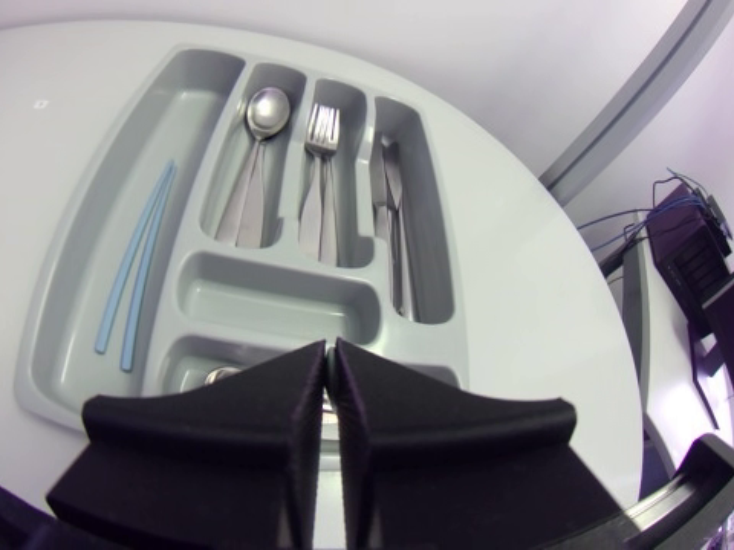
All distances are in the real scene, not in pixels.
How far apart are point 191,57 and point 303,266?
264 mm

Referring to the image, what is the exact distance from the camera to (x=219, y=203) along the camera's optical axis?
0.26 metres

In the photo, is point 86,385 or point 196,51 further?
point 196,51

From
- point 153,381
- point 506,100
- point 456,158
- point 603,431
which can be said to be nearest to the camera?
point 153,381

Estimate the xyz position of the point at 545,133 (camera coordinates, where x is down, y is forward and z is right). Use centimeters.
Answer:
(-33.6, 72.3, 44.5)

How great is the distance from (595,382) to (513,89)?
579 mm

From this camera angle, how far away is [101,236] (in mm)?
197

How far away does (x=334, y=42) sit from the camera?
1.623 ft

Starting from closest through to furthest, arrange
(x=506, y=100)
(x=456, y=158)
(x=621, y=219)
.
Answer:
(x=456, y=158)
(x=506, y=100)
(x=621, y=219)

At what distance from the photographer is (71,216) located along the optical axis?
0.16 meters

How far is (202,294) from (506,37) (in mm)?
661

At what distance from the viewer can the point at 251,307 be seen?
21.8 cm

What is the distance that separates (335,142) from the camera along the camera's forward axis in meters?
0.34

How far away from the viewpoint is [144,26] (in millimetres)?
349

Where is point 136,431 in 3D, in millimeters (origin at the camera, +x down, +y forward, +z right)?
(23, 37, -32)

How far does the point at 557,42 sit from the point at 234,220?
691 millimetres

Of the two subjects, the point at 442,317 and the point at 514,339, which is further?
the point at 514,339

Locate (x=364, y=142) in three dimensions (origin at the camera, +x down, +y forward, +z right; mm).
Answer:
(-125, 314, -1)

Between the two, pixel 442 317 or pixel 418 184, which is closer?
pixel 442 317

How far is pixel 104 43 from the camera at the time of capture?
0.30m

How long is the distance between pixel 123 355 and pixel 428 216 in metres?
0.26

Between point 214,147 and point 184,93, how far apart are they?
0.517 feet

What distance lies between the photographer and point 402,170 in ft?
1.17
